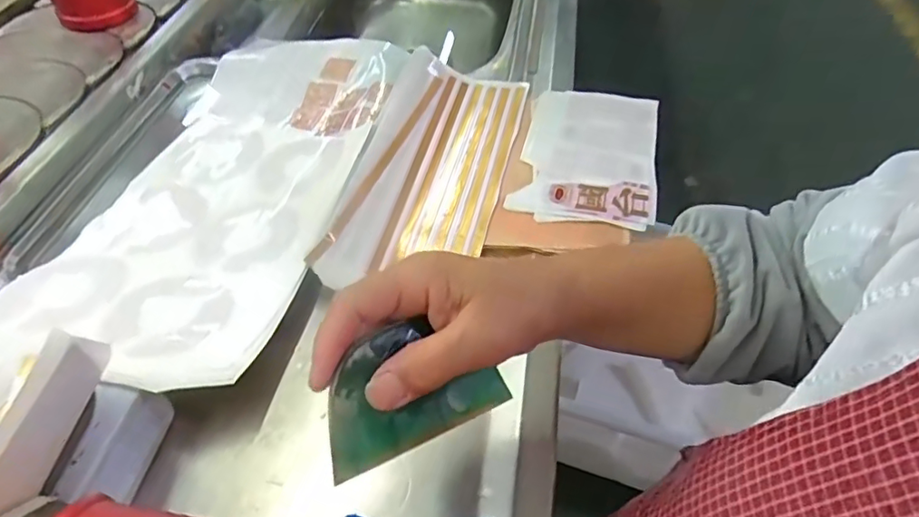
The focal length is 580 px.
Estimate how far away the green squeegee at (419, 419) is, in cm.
27.9
